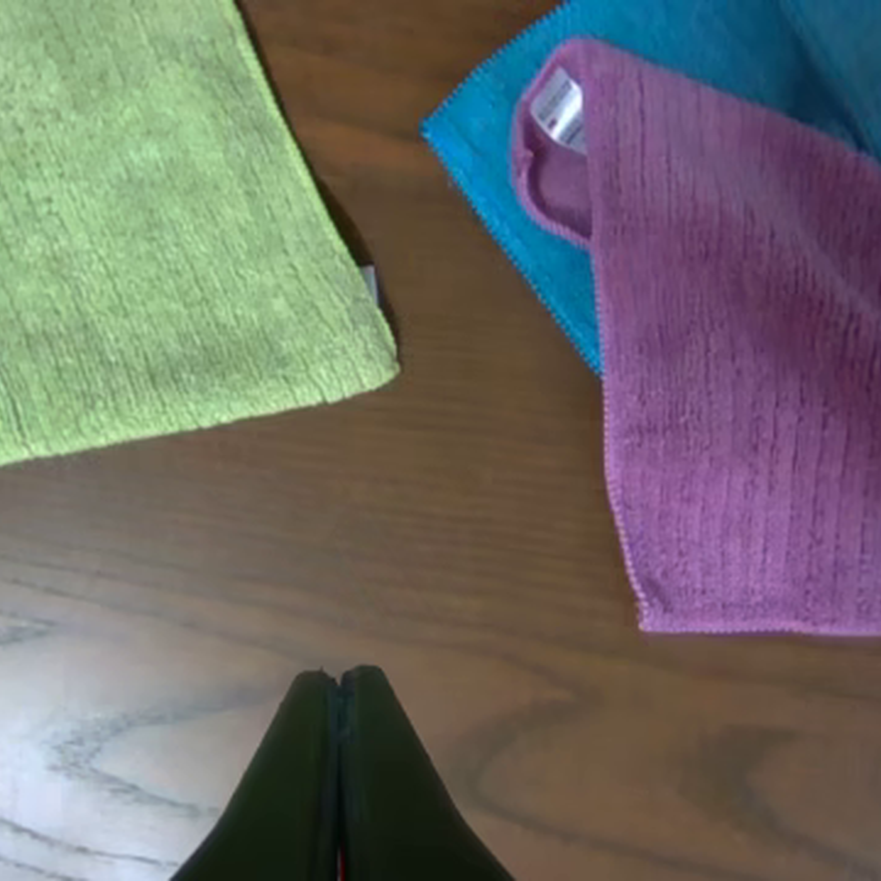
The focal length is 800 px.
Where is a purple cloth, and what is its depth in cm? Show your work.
Pixel: (860, 382)
Endpoints: (814, 133), (814, 632)
Size in pixels = 632 - 133 = 499 px
Real size ≈ 17.1 cm
Depth = focal length * real size / size in pixels = 800 * 17.1 / 499 = 27.4 cm
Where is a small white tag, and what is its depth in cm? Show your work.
Pixel: (561, 99)
Endpoints: (554, 72), (560, 143)
Size in pixels = sqrt((560 - 554)^2 + (143 - 72)^2) = 71 px
Real size ≈ 2.5 cm
Depth = focal length * real size / size in pixels = 800 * 2.5 / 71 = 28.2 cm
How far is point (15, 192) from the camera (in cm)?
29.9
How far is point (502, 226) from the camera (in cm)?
29.1
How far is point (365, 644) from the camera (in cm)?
29.0
